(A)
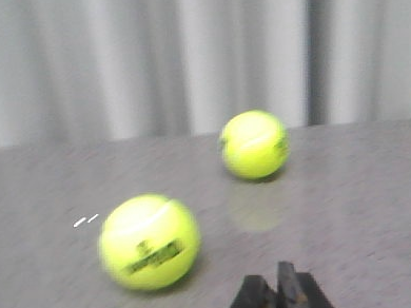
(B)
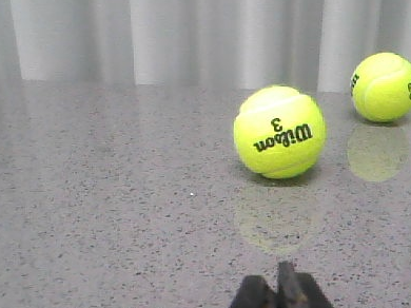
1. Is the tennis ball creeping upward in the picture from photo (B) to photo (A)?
no
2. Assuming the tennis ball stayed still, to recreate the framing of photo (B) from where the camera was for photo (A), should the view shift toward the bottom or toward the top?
toward the bottom
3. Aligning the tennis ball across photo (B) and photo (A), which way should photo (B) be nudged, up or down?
down
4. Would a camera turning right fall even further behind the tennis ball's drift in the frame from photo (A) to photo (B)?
no
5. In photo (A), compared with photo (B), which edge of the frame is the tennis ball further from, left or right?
right
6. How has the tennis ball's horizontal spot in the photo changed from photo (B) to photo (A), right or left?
left
